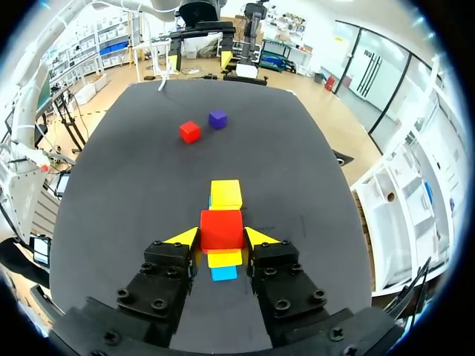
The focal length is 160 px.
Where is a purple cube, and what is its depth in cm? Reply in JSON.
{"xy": [218, 118], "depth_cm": 33.3}
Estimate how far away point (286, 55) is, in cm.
285.1
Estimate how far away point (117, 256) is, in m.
0.170
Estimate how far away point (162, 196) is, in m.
0.241
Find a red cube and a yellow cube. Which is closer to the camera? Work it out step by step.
Red cube: at (190, 131), depth ~ 29.8 cm
Yellow cube: at (226, 198), depth ~ 15.8 cm
Comparison: 15.8 < 29.8
Closer to the camera: yellow cube
